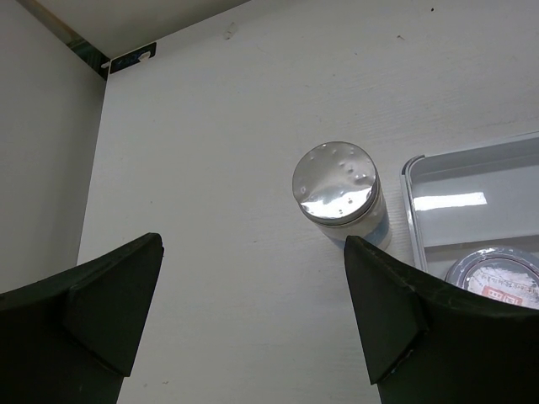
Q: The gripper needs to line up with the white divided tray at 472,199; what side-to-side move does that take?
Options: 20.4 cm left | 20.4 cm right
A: 20.4 cm right
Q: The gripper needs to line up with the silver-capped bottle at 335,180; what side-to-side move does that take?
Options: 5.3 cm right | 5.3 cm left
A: 5.3 cm right
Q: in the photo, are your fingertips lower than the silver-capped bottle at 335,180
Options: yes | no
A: yes
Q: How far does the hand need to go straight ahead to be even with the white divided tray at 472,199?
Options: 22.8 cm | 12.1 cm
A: 12.1 cm
